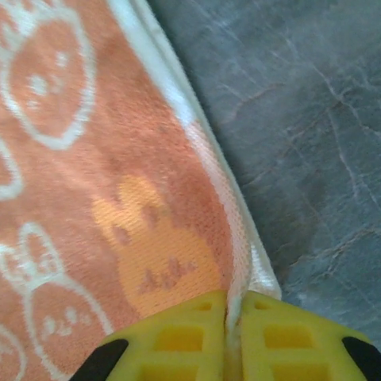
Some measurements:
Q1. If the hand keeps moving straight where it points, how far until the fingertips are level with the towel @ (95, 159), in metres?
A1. 0.033

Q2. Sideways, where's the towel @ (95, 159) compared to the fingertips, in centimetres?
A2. 4.8 to the left

